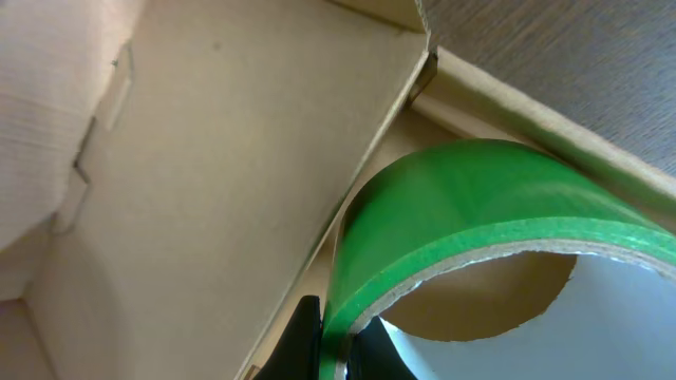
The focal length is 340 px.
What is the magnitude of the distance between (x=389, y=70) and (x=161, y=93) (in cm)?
9.1

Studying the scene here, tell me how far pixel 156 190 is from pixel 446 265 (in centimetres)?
10.8

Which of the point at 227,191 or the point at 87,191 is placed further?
the point at 87,191

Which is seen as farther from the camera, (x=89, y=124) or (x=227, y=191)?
(x=89, y=124)

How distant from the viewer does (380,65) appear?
0.088m

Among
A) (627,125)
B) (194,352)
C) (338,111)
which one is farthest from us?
(627,125)

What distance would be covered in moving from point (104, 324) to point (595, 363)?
181 millimetres

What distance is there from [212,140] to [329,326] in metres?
0.073

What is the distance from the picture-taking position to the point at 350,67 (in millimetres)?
91

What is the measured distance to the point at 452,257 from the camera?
2.65 inches

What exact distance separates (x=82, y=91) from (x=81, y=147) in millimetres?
25

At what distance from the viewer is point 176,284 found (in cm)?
12.0

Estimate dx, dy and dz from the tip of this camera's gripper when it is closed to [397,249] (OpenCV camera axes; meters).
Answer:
(0.013, -0.021, -0.024)

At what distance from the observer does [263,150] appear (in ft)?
0.341

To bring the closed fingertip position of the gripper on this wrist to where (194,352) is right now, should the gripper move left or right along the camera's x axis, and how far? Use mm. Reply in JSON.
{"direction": "left", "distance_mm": 48}

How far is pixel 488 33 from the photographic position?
0.564ft

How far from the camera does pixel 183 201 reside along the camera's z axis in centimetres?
12.0

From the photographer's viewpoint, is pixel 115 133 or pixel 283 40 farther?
pixel 115 133

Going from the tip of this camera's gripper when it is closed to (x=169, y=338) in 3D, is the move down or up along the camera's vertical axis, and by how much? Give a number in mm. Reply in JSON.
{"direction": "down", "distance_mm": 19}

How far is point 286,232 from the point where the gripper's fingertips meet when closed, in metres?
0.026

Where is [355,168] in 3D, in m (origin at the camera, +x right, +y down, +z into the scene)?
(0.004, -0.006, 0.091)

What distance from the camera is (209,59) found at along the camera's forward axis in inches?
4.60

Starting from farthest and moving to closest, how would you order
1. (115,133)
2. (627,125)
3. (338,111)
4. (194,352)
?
(627,125), (115,133), (194,352), (338,111)

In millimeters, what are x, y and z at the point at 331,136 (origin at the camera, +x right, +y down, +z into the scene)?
(-2, -15, 94)

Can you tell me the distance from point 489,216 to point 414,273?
19mm

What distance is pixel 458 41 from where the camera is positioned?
0.572 feet

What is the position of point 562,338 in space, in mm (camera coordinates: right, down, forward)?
(80, 53, 121)
